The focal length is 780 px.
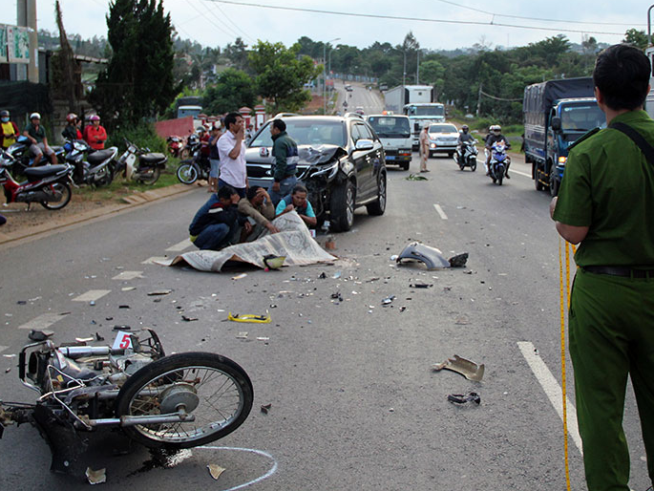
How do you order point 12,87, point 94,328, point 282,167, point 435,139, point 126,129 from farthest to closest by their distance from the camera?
point 435,139 > point 126,129 > point 12,87 > point 282,167 > point 94,328

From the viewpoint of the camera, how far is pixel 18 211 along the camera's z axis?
15.1m

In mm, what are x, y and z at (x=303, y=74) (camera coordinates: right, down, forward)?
(-1909, -13782, 62401)

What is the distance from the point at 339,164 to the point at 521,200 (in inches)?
282

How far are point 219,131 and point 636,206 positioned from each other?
64.7 ft

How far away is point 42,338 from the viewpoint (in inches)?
255

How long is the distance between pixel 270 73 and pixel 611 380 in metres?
58.6

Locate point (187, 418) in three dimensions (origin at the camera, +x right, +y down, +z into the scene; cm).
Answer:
(-75, 93, 423)

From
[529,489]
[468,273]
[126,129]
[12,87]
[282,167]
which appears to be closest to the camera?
[529,489]

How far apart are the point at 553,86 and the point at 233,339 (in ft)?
57.7

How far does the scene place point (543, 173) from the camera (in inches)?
780

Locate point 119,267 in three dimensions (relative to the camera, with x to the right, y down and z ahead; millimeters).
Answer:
(-2580, 278, 9829)

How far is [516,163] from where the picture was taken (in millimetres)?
34046

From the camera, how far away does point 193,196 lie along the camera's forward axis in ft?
62.8

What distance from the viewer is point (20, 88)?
2156cm

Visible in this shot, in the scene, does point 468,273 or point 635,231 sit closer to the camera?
point 635,231

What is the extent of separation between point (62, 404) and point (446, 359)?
2999mm

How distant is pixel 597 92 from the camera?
3.29m

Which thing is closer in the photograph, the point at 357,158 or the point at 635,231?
the point at 635,231

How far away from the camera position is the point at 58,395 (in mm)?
4119

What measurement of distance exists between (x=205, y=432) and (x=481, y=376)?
7.06ft

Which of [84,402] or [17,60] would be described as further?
[17,60]

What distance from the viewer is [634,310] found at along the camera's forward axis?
3160mm
